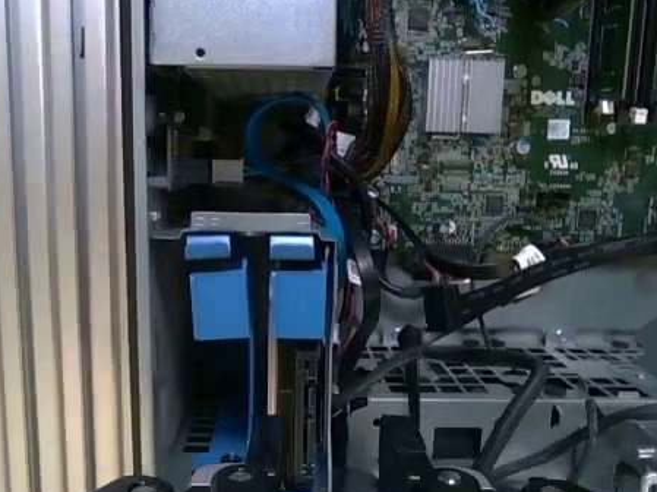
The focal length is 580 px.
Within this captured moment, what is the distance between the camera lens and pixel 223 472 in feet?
0.358

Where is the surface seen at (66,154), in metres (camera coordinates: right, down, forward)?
(-0.164, -0.057, 0.351)

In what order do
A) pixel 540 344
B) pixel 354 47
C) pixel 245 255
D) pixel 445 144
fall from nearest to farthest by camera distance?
pixel 245 255, pixel 354 47, pixel 445 144, pixel 540 344

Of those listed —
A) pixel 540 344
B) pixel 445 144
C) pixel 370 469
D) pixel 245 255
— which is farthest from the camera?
pixel 540 344

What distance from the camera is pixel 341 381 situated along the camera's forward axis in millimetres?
284

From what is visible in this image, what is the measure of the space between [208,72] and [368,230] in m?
0.113

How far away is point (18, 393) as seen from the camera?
36.5cm

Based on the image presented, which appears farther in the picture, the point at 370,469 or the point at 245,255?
the point at 370,469

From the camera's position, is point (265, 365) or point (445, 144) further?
point (445, 144)

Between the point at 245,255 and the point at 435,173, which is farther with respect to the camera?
the point at 435,173

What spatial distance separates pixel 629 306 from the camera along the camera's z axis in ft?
1.261

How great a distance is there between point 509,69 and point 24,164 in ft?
0.983

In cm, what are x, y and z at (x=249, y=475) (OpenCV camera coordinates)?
(-1.5, 4.4, 10.9)

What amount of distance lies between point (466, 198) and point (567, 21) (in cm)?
11.5

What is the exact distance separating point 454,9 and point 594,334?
0.222 m

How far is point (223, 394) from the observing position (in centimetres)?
33.3

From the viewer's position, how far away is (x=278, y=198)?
0.269 m

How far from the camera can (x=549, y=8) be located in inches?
11.68

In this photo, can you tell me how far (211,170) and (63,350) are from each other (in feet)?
0.682

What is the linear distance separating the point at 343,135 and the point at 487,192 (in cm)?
10.4

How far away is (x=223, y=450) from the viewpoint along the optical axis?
0.266 meters

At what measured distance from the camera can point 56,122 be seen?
1.141 ft

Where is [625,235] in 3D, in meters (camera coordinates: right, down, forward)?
(0.182, -0.007, 0.367)
